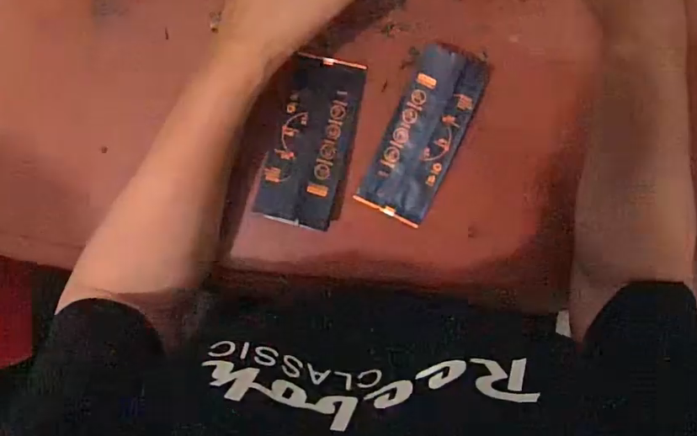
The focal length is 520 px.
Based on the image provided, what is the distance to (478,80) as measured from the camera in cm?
38.7

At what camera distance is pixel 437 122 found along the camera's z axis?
382mm

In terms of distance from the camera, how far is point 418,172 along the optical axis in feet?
1.278

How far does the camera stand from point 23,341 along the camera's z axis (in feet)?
1.448

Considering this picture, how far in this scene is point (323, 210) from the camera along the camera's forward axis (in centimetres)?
37.8

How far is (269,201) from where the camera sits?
0.375 meters

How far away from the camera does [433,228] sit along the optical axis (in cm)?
39.6

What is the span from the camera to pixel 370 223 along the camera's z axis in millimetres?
396

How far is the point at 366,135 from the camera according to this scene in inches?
15.48
